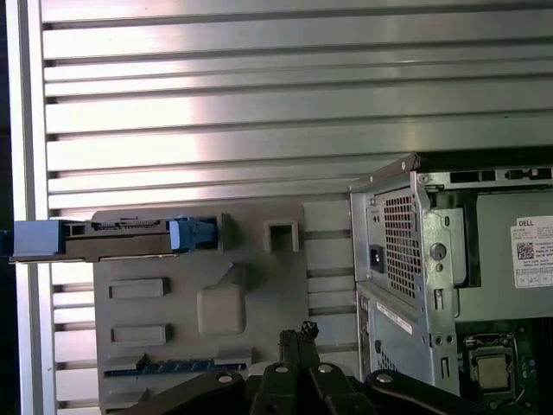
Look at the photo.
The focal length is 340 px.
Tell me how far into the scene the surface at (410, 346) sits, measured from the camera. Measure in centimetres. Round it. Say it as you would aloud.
Twenty-one centimetres.

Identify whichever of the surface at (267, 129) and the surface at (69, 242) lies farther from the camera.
The surface at (267, 129).

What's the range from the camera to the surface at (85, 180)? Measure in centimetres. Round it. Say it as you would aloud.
Thirty-six centimetres.

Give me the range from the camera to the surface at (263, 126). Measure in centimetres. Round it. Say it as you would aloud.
Thirty-six centimetres.

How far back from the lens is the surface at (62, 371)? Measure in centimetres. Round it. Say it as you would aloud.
Thirty-five centimetres.

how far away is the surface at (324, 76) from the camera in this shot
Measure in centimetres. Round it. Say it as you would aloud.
Thirty-seven centimetres.

